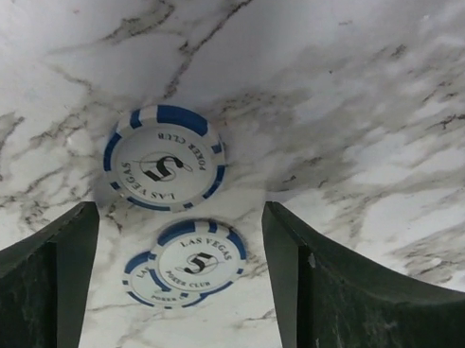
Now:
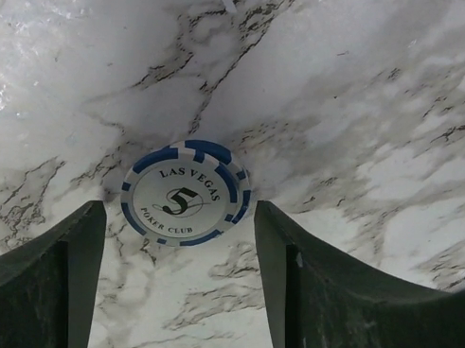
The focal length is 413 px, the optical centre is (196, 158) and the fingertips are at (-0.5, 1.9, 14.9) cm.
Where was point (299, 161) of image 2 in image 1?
[283, 137]
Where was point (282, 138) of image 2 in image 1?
[267, 112]
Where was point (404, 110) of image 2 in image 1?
[404, 92]
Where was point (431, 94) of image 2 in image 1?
[435, 77]
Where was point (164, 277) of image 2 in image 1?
[129, 245]
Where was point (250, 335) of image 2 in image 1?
[217, 304]
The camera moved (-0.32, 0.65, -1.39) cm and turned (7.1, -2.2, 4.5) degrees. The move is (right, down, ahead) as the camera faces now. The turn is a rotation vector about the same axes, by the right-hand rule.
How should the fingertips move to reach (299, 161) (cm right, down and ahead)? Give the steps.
In image 1: (283, 137)
Lens distortion: small
Without the rotation = (283, 137) rotated by (-7.1, 2.2, -4.5) degrees = (300, 181)
Parallax in y = 181 - 161 = 20 px
Pixels from centre = 181 - 158 = 23 px
Depth = (focal length * move down - pixels from centre * move ahead) / parallax = (413 * 0.65 - 23 * (-1.39)) / 20 = (268.45 - (-31.97)) / 20 = 300.42 / 20 = 15.0 cm
Right of the camera = (x - centre x) * depth / focal length = (299 - 196) * 15.0 / 413 = 3.7 cm
Down from the camera = (y - centre y) * depth / focal length = (161 - 158) * 15.0 / 413 = 0.1 cm
Offset = (right, down, depth) - fingertips = (3.7, 0.1, 15.0) - (-0.5, 1.9, 14.9) = (4.2, -1.8, 0.1) cm
Between the fingers? maybe
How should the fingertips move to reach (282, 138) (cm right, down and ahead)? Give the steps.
In image 1: (267, 112)
Lens distortion: small
Without the rotation = (267, 112) rotated by (-7.1, 2.2, -4.5) degrees = (281, 157)
Parallax in y = 157 - 138 = 19 px
Pixels from centre = 157 - 158 = -1 px
Depth = (focal length * move down - pixels from centre * move ahead) / parallax = (413 * 0.65 - (-1) * (-1.39)) / 19 = (268.45 - 1.39) / 19 = 267.06 / 19 = 14.1 cm
Right of the camera = (x - centre x) * depth / focal length = (282 - 196) * 14.1 / 413 = 2.9 cm
Down from the camera = (y - centre y) * depth / focal length = (138 - 158) * 14.1 / 413 = -0.7 cm
Offset = (right, down, depth) - fingertips = (2.9, -0.7, 14.1) - (-0.5, 1.9, 14.9) = (3.4, -2.6, -0.8) cm
Between the fingers? no
